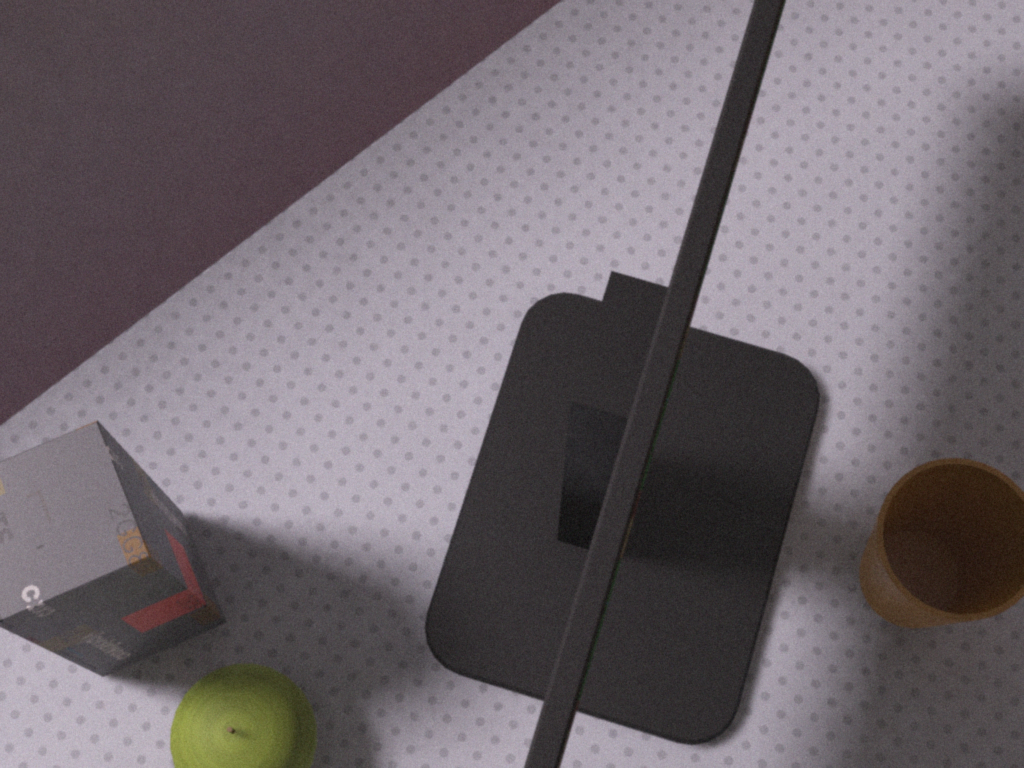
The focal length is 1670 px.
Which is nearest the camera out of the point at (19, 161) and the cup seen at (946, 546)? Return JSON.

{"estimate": "cup seen at (946, 546)"}

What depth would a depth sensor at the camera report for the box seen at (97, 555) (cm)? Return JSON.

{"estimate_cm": 70.9}

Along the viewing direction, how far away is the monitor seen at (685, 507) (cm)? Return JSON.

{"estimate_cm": 89.7}

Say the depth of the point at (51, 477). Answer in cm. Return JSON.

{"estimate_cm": 71.9}

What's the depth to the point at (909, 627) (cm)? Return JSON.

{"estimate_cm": 88.3}

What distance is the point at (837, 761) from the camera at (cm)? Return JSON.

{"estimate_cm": 86.8}

